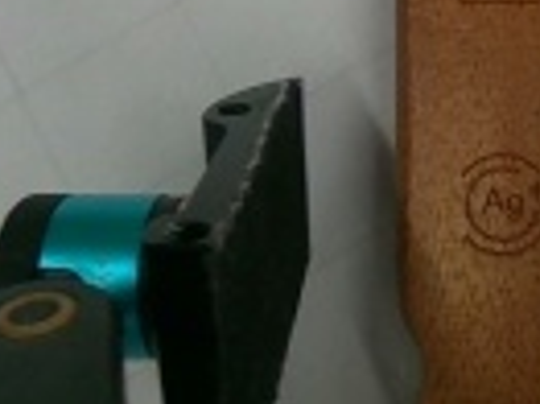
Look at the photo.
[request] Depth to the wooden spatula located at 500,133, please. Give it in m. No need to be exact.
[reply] 0.09 metres
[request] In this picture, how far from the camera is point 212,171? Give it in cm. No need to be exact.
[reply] 8 centimetres
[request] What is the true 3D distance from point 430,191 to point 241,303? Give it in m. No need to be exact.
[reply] 0.04 metres
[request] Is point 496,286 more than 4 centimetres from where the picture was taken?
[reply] yep
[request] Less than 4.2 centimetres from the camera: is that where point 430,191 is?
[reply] nope
